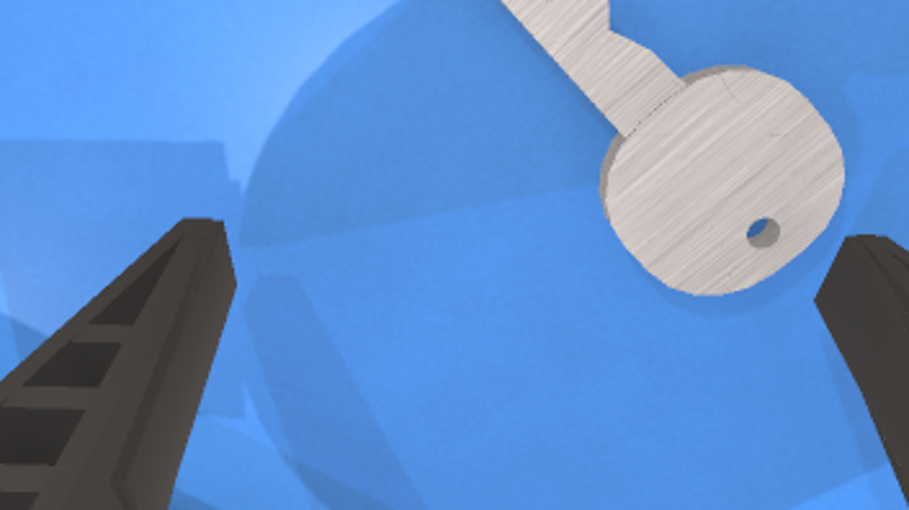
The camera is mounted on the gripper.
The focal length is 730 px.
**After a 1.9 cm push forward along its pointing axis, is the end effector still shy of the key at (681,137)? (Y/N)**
N.

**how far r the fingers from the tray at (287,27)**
Roughly 3.8 cm.

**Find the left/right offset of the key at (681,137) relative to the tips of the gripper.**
Right: 1.7 cm.

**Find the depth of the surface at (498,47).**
Roughly 8.4 cm.

